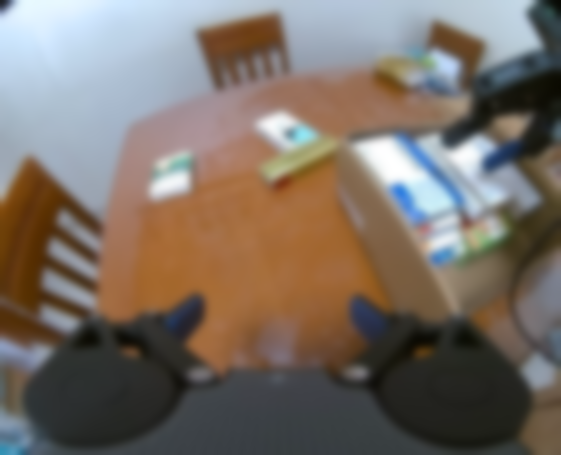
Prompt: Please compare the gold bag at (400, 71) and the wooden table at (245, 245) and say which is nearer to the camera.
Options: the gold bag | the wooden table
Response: the wooden table

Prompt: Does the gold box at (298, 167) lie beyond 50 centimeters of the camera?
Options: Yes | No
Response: No

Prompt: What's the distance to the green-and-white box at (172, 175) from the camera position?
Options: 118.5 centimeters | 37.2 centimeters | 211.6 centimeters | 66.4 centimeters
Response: 37.2 centimeters

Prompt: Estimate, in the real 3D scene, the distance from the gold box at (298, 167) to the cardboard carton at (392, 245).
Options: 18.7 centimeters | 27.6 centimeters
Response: 18.7 centimeters

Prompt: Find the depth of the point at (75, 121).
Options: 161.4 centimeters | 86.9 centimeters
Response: 86.9 centimeters

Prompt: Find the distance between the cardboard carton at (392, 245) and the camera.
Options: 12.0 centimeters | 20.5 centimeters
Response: 20.5 centimeters

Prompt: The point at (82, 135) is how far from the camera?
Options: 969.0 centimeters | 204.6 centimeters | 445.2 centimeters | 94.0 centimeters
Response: 94.0 centimeters

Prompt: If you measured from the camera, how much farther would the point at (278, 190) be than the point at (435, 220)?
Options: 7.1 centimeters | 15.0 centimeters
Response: 15.0 centimeters

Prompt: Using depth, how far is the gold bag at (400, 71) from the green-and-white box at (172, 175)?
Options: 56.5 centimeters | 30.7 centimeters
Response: 56.5 centimeters

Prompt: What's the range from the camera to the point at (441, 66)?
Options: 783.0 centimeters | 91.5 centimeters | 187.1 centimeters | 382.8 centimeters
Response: 91.5 centimeters

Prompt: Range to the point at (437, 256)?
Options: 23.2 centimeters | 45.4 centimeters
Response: 23.2 centimeters

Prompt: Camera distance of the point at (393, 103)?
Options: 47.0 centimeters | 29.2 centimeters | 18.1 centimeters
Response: 47.0 centimeters

